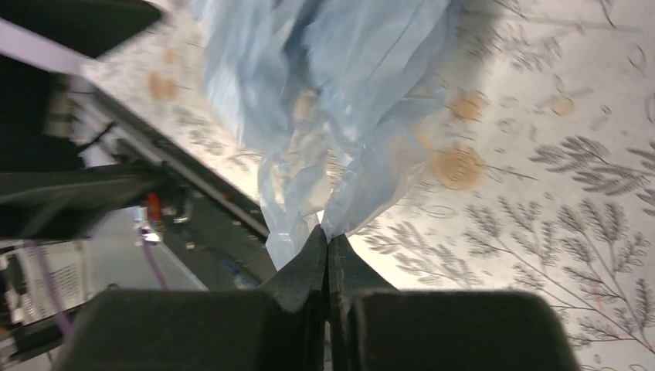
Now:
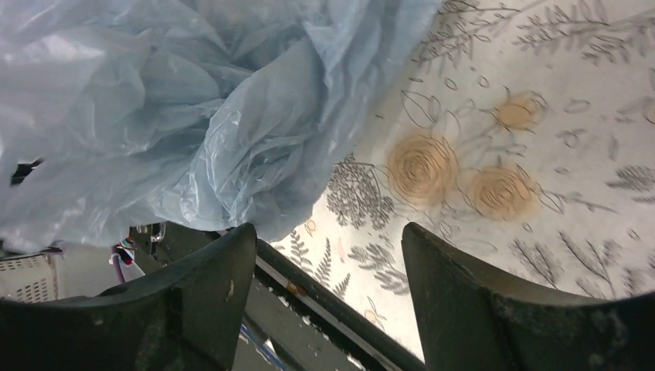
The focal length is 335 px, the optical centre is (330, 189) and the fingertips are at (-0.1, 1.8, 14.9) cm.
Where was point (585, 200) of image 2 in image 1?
[516, 172]
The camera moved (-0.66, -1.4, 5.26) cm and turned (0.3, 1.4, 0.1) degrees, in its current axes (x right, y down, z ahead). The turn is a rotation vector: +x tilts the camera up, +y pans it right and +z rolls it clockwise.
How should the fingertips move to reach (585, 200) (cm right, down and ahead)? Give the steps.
Match in image 1: (516, 172)
Lens distortion: small
Without the rotation = (516, 172) rotated by (-0.3, -1.4, -0.1) degrees = (505, 174)
Disparity in x = 505 - 585 = -80 px
Pixels from centre = 505 - 330 = 175 px
Depth = (focal length × move right - pixels from centre × move ahead) / disparity = (335 × (-0.66) - 175 × 5.26) / (-80) = (-221.1 - 920.5) / (-80) = -1141.6 / (-80) = 14.3 cm
Right of the camera ≈ 11.1 cm
Down from the camera ≈ 0.5 cm
Offset = (right, down, depth) - fingertips = (11.1, 0.5, 14.3) - (-0.1, 1.8, 14.9) = (11.2, -1.3, -0.6) cm
If I closed now, would that point be between the fingertips? no
